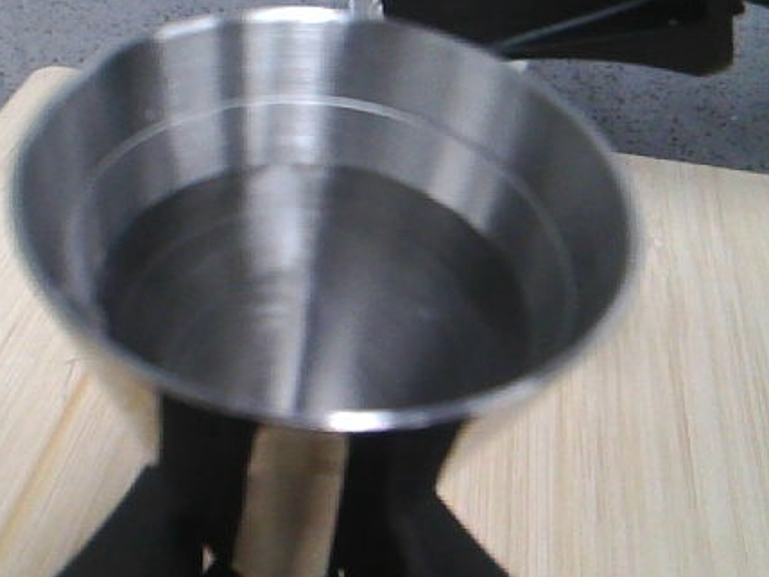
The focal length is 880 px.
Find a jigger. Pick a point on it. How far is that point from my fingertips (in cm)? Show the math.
Where the fingertips would meet: at (279, 494), depth ≈ 11.6 cm
Jigger: at (314, 224), depth ≈ 8.9 cm
Ahead = object depth − fingertip depth = 8.9 − 11.6 = -2.7 cm
Right of the fingertips ≈ 0.4 cm
Down from the fingertips ≈ -3.5 cm
Total distance = √(ahead² + right² + down²) = √((-2.7)² + 0.4² + (-3.5)²) = 4.4 cm
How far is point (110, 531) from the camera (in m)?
0.09
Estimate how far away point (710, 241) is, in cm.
26.5
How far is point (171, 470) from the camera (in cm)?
6.8
